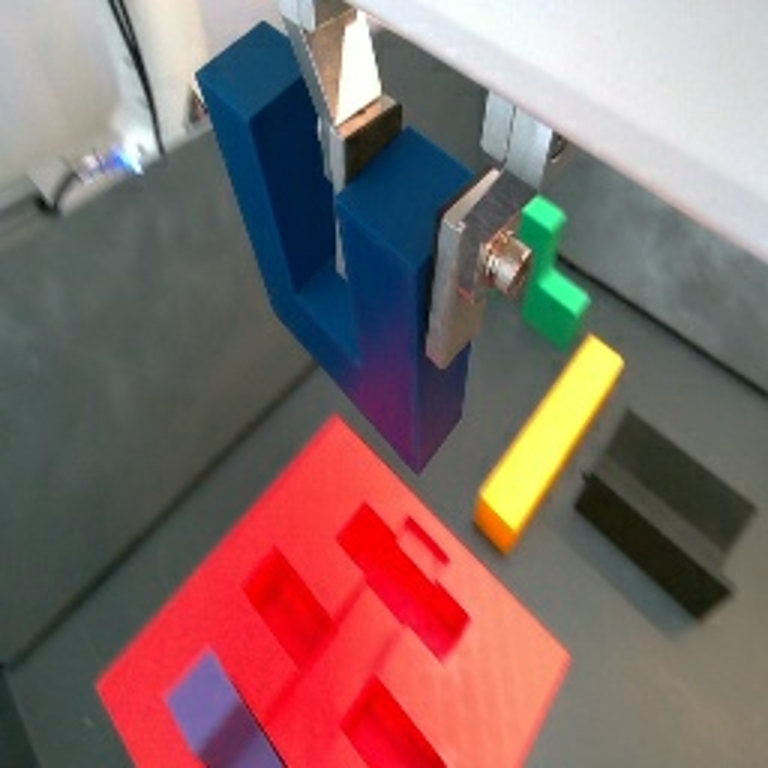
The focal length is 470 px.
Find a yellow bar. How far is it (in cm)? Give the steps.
Pixel: (523, 475)
Endpoints: (486, 532), (607, 350)
Size in the image = √((607 - 486)² + (532 - 350)²) = 219 px
Actual size ≈ 19.9 cm
Depth = focal length × actual size / size in the image = 470 × 19.9 / 219 = 42.7 cm
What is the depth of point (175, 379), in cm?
43.4
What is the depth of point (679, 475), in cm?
42.6
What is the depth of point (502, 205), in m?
0.113
